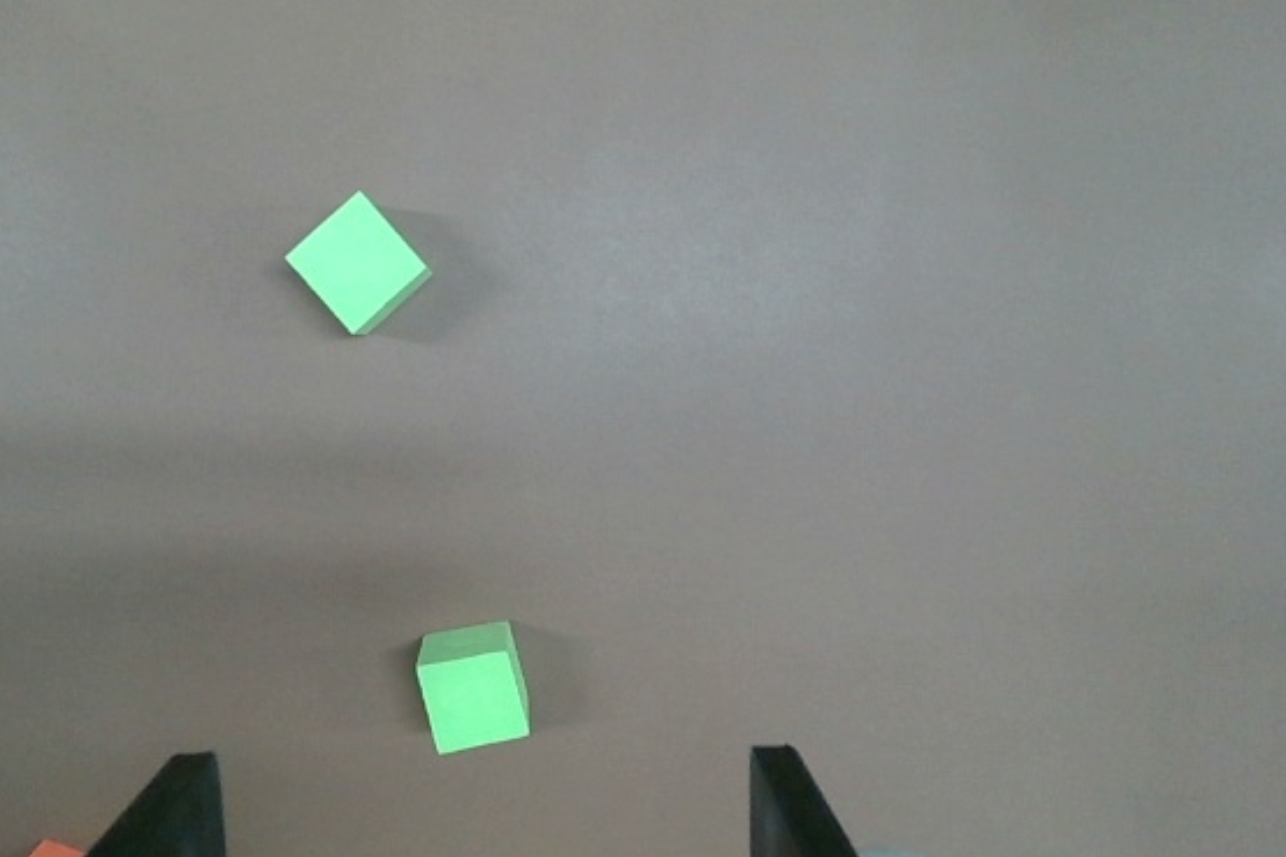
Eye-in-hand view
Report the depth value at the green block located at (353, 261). Approximately 52.8 centimeters
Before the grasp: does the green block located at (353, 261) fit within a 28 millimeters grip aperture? No
